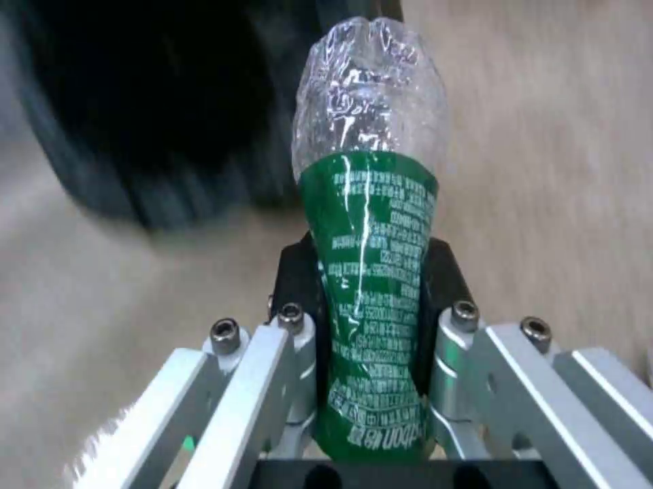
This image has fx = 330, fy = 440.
The distance from the camera to point (552, 208) is 0.462m.
The distance between the lens and point (87, 456) is 0.384m.
Point (60, 348) sits 0.450m from the camera.
The distance from the camera to point (600, 123) is 0.515m.
Point (7, 265) appears at a camera distance of 0.522m.
The vector from point (7, 265) to point (87, 456) has a length of 0.310m.
